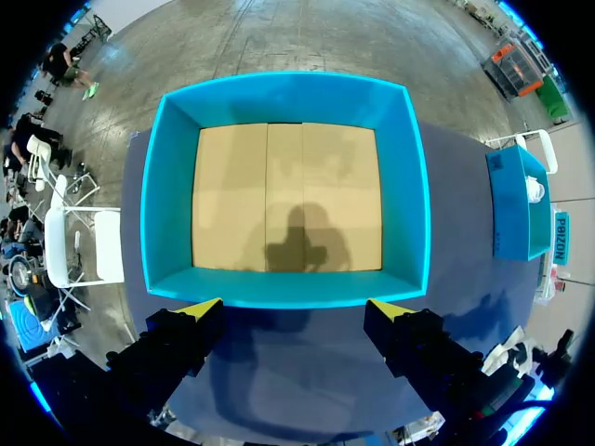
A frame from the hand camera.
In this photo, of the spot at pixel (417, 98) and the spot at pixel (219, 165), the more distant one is the spot at pixel (417, 98).
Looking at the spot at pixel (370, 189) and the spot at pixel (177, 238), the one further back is the spot at pixel (370, 189).
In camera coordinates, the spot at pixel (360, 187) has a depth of 33.9 centimeters.
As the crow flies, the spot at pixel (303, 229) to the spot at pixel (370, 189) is 14.4 centimeters.
